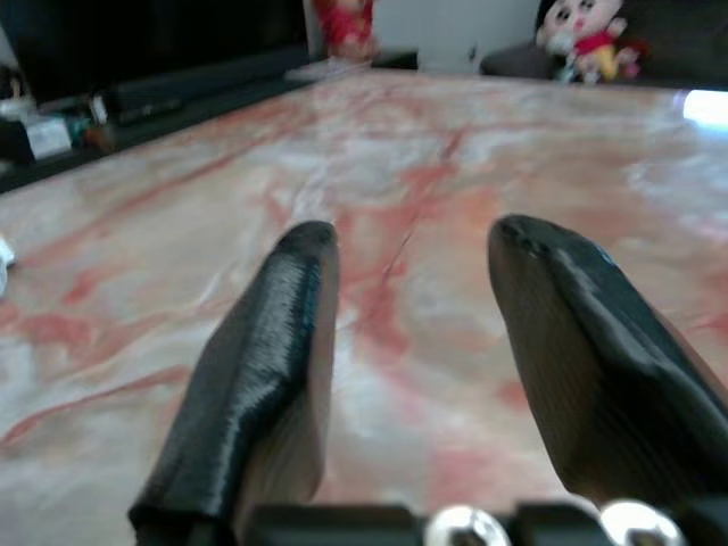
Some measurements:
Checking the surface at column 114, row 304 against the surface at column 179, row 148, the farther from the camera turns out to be the surface at column 179, row 148.
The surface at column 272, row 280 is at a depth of 2.7 inches.
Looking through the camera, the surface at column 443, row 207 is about 14.7 inches away.
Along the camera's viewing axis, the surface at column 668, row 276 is 11.0 inches out.
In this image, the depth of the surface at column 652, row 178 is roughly 15.7 inches.
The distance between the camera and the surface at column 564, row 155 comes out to 17.8 inches.
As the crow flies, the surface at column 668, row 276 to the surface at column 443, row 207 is 6.4 inches.
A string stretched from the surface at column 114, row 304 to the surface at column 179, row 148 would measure 12.4 inches.
